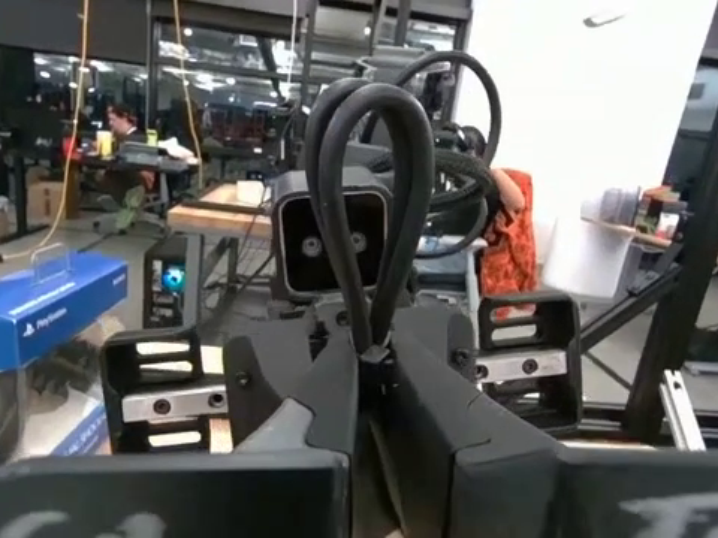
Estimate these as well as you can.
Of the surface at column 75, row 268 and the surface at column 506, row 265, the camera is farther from the surface at column 506, row 265.
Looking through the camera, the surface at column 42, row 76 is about 3.45 m away.
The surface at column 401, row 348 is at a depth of 0.10 m.
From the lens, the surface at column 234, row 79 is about 3.96 m away.
